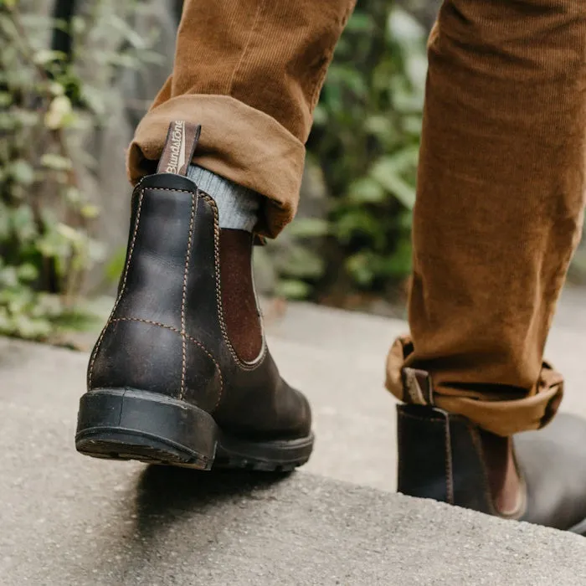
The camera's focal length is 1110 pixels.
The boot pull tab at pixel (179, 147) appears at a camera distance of 63 centimeters.
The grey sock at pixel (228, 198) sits 65 centimeters from the camera.
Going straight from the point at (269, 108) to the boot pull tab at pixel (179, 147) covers 6 centimeters.
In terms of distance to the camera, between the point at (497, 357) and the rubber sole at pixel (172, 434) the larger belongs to the point at (497, 357).
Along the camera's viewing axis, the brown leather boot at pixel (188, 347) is 62 centimeters out.
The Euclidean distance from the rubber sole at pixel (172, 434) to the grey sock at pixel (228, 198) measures 14 centimeters.
